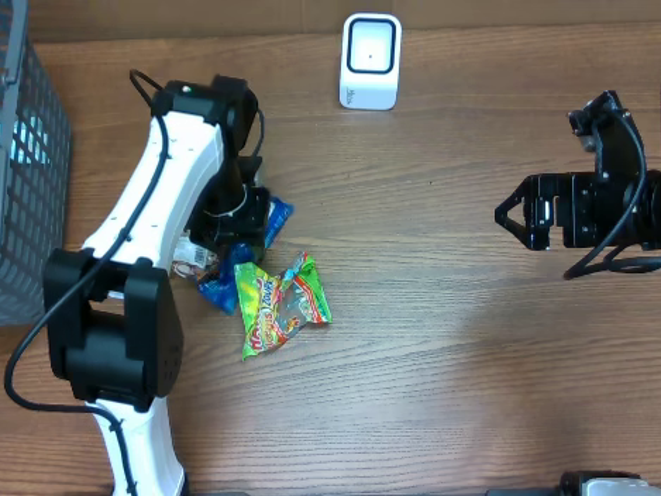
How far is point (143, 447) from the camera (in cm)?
58.7
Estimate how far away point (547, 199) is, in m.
0.569
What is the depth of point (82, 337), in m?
0.502
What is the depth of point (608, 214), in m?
0.546
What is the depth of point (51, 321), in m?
0.500
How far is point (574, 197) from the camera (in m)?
0.555
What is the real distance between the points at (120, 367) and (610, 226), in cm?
42.4
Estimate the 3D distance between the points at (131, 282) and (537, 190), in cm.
35.1
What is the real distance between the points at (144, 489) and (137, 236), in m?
0.280
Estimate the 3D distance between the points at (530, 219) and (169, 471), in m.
0.437
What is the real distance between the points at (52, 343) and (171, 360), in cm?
9.4
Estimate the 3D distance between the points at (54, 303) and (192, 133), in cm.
19.5
